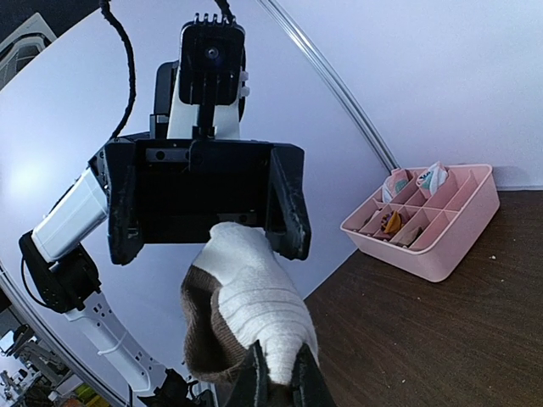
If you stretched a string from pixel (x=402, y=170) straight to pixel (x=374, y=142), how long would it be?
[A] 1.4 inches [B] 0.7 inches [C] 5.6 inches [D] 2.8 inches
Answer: [C] 5.6 inches
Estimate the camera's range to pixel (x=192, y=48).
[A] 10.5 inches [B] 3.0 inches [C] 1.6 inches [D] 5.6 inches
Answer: [D] 5.6 inches
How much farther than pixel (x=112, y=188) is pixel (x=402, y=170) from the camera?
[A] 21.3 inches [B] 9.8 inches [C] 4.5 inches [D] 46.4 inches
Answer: [A] 21.3 inches
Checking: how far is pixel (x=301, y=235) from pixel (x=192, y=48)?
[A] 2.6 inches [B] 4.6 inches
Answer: [B] 4.6 inches
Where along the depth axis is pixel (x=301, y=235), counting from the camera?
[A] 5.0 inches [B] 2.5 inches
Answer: [A] 5.0 inches
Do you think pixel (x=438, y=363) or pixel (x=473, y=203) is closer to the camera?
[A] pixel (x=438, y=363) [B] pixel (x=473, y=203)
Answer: [A] pixel (x=438, y=363)
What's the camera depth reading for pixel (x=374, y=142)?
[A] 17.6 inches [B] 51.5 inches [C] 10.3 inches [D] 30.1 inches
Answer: [D] 30.1 inches
